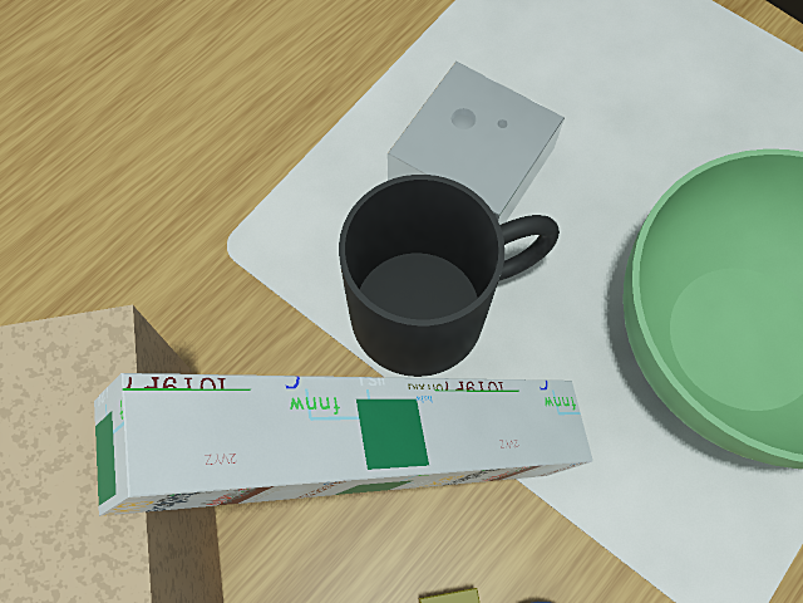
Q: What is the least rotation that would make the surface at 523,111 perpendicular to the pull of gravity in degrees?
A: approximately 0°
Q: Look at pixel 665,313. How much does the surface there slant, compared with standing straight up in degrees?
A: approximately 56°
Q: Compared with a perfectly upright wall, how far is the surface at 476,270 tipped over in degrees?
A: approximately 1°
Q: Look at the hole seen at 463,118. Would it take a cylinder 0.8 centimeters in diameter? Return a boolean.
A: true
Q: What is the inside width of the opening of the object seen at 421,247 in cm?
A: approximately 7.1 centimeters
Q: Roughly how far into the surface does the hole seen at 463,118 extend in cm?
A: approximately 0.7 centimeters
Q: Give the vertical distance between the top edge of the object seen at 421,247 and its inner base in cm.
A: approximately 8.5 centimeters
